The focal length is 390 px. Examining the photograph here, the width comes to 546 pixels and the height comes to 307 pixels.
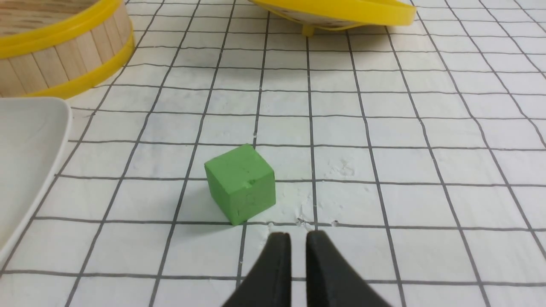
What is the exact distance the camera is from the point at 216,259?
9.59 inches

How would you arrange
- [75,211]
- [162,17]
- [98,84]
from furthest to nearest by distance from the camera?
[162,17] → [98,84] → [75,211]

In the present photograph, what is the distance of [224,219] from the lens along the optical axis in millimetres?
266

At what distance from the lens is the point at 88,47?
36.2cm

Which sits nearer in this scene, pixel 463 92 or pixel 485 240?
pixel 485 240

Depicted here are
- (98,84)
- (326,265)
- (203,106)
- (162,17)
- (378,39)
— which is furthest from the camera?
(162,17)

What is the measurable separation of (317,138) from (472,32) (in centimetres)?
27.9

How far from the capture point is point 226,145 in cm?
32.0

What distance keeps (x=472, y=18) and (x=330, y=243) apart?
0.50 meters

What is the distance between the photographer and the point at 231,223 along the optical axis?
26.3 cm

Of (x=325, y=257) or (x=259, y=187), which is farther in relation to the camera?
(x=259, y=187)

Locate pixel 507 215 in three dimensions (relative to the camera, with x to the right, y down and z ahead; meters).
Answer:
(0.157, 0.038, 0.269)

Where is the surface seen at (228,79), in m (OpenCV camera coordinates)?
(-0.053, -0.081, 0.390)

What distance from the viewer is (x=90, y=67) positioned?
37.1 cm

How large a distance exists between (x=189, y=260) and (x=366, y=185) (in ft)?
0.45

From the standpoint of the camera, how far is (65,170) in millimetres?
299

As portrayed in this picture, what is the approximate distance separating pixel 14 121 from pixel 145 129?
10.3 cm

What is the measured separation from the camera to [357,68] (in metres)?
0.41

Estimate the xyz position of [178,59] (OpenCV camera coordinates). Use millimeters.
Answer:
(-110, -109, 418)

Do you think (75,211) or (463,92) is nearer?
(75,211)

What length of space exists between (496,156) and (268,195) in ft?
0.62

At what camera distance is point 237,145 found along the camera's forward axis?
0.32 meters

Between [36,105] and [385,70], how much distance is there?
326 millimetres
